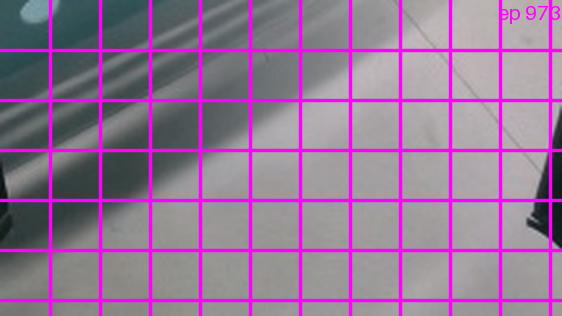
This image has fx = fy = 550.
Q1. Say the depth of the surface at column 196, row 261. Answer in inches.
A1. 4.8

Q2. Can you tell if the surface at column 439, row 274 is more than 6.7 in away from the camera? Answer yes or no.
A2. No

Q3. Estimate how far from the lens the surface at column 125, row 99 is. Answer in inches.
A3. 5.2

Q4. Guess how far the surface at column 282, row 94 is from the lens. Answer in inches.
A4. 5.5

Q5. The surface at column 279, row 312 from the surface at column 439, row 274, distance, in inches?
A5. 1.5

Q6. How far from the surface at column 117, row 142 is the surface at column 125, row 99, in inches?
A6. 0.4

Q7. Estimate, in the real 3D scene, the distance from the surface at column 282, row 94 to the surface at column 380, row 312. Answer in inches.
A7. 2.3

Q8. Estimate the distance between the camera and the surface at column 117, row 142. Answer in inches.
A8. 5.0

